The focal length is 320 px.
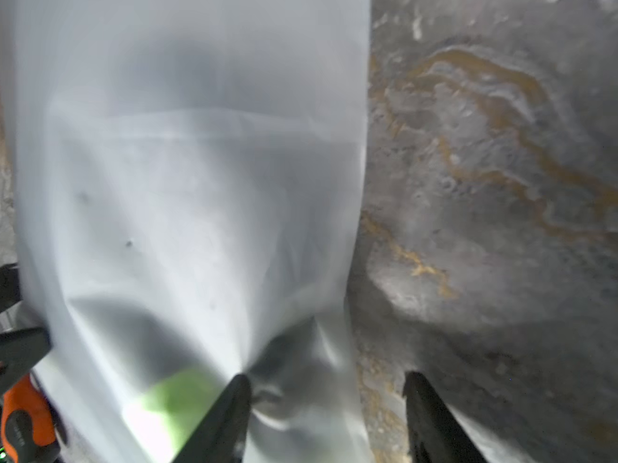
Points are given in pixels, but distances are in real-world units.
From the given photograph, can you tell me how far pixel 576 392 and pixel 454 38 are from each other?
3.51 inches

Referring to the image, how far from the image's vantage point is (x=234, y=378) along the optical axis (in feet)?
0.31

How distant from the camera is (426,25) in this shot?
8.0 cm

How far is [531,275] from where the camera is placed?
0.08 metres

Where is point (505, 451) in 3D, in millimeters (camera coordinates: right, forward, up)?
(56, 90, -58)

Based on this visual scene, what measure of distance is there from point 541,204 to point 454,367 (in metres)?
0.05

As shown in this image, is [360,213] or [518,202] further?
[360,213]

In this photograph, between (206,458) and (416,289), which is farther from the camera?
(416,289)

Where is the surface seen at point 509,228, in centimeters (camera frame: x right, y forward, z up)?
(5.2, 7.8, 0.1)

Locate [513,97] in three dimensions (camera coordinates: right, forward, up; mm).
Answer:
(50, 72, 31)

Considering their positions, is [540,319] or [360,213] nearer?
[540,319]

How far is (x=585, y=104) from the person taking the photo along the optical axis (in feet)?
0.21

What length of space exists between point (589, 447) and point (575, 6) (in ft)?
0.32

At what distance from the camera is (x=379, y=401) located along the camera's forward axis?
111 millimetres

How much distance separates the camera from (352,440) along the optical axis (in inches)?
4.74

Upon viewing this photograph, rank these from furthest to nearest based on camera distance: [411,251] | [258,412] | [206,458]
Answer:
[258,412] → [411,251] → [206,458]

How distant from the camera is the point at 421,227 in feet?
0.30

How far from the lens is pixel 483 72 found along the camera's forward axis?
0.245 ft

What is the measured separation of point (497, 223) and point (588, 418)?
1.96 inches

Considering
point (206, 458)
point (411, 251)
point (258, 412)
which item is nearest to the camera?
point (206, 458)

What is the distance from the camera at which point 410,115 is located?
0.284 ft

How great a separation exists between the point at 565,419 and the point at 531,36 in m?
0.09

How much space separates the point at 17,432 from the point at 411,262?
37.2 centimetres
